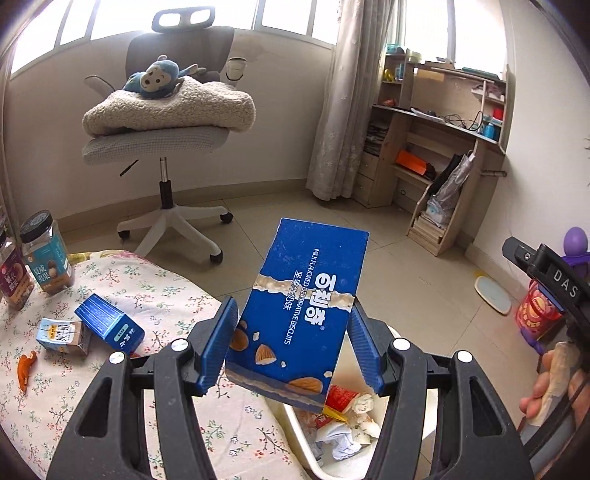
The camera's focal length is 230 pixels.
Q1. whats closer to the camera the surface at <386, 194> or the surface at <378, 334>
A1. the surface at <378, 334>

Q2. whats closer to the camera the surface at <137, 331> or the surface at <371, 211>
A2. the surface at <137, 331>

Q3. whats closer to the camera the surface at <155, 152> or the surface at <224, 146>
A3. the surface at <155, 152>

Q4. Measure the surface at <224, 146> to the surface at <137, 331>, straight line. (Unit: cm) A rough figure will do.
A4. 117 centimetres

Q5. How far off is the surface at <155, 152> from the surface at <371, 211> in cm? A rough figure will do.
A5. 134 centimetres

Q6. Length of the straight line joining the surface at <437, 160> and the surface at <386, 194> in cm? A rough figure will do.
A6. 47 centimetres

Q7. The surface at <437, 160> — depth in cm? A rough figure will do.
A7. 122 centimetres

